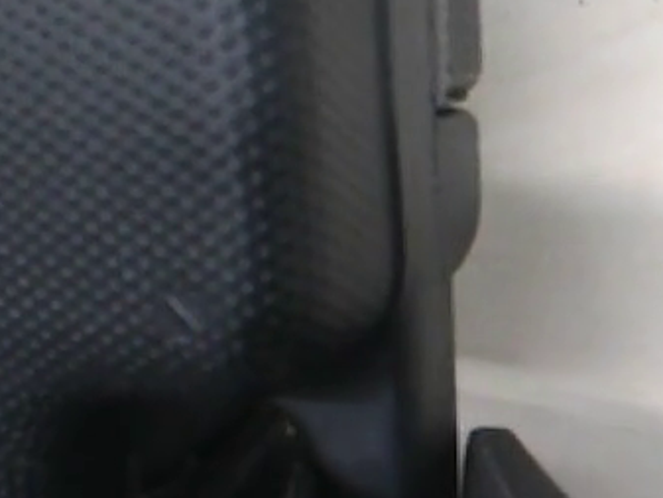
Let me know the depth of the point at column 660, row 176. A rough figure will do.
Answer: ~15 cm
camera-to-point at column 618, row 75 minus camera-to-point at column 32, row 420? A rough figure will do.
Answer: ~5 cm
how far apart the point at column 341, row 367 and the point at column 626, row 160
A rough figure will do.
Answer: ~7 cm
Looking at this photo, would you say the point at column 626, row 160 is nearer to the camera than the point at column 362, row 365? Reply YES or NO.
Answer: NO
